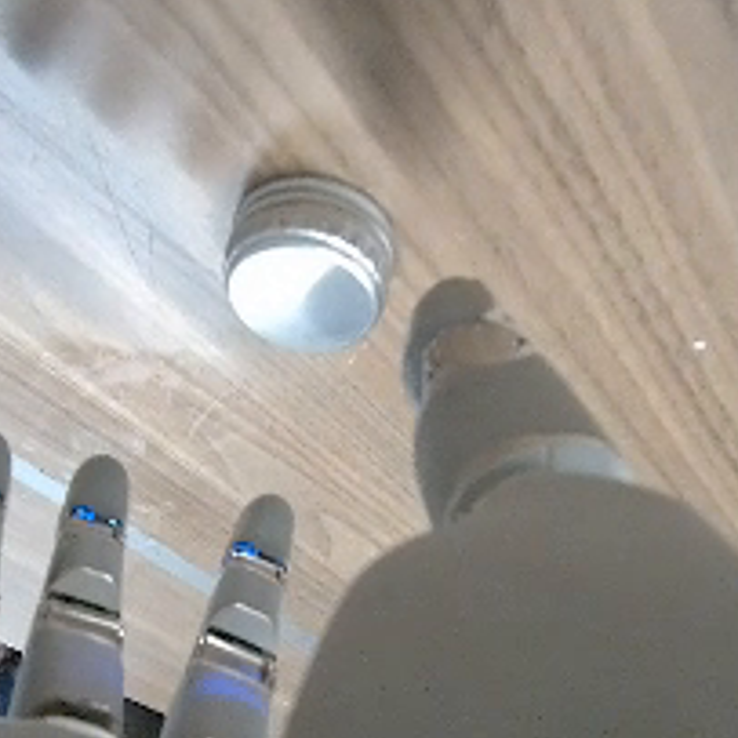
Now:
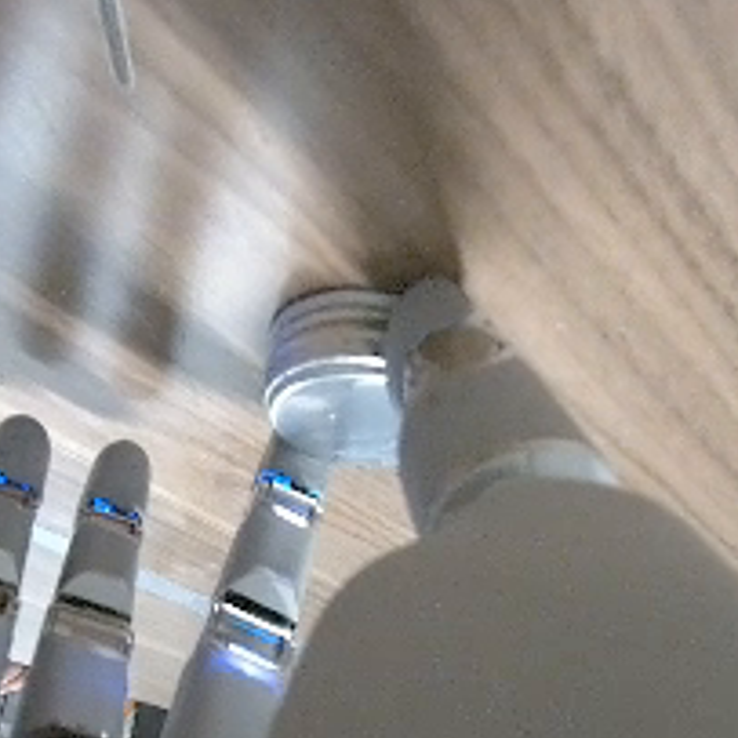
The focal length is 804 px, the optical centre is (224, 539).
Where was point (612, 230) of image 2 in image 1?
[497, 144]
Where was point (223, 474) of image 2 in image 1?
[183, 394]
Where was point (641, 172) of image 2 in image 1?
[516, 90]
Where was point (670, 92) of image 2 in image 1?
[533, 17]
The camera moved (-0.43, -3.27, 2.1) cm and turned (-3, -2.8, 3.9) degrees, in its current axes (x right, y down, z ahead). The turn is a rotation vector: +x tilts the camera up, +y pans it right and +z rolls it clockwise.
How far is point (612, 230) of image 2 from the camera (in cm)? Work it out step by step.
Same point in image 1: (497, 144)
Lens distortion: small, but non-square pixels can throw off triangulation
Estimated depth ≈ 10.7 cm
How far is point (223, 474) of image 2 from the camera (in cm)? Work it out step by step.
Same point in image 1: (183, 394)
Lens distortion: small, but non-square pixels can throw off triangulation
Estimated depth ≈ 19.3 cm
